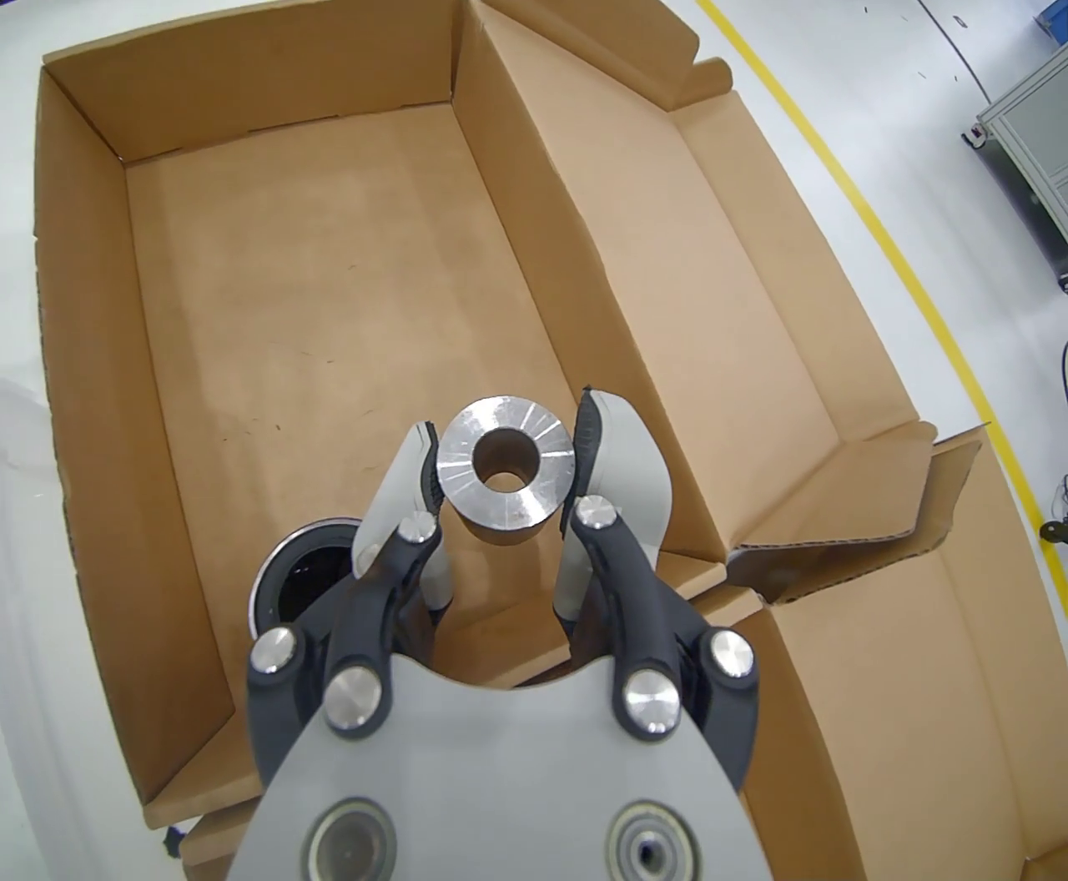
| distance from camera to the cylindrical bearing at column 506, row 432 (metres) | 0.117 |
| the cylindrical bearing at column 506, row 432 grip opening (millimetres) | 39 |
